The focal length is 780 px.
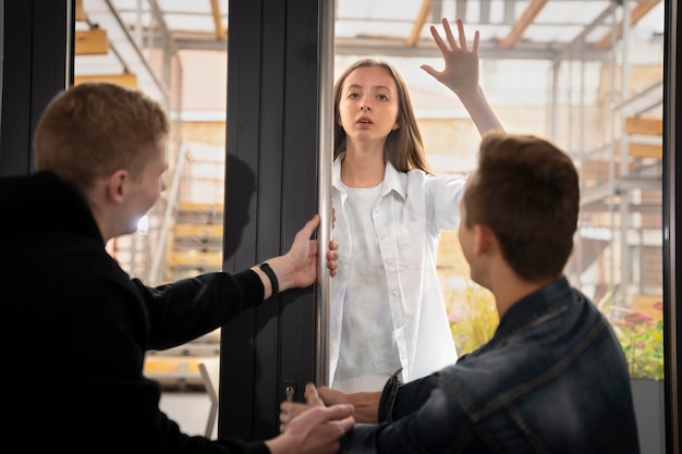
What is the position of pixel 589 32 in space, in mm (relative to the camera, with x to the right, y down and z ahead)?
(642, -503, 2004)

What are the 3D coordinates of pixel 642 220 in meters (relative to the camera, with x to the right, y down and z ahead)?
(0.78, -0.02, 2.01)

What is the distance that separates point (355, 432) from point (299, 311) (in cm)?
47

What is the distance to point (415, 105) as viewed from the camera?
77.1 inches

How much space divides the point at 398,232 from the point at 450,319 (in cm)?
26

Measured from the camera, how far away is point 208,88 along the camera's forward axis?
197 cm

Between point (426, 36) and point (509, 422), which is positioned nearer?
point (509, 422)

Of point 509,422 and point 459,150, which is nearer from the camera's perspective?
point 509,422

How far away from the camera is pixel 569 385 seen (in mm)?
1311

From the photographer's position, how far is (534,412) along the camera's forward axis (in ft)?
4.25

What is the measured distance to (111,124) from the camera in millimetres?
1411

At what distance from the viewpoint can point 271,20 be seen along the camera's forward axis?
6.43 ft

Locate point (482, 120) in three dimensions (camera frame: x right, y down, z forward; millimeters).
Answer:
(356, -269, 1960)

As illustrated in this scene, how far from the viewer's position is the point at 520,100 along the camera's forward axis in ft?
6.44

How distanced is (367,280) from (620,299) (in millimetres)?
645

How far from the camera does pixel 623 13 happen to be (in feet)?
6.62

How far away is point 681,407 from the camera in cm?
200

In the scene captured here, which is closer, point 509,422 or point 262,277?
point 509,422

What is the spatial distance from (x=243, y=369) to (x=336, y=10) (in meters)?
0.93

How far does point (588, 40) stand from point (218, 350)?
1234 mm

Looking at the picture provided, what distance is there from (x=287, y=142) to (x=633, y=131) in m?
0.89
